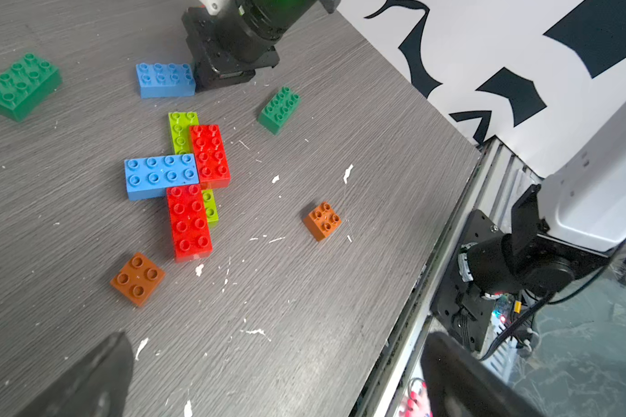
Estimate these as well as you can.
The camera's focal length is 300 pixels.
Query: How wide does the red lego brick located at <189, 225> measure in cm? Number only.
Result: 3.2
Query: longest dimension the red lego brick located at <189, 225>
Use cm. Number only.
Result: 6.6
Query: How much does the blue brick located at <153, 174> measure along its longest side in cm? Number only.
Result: 6.4
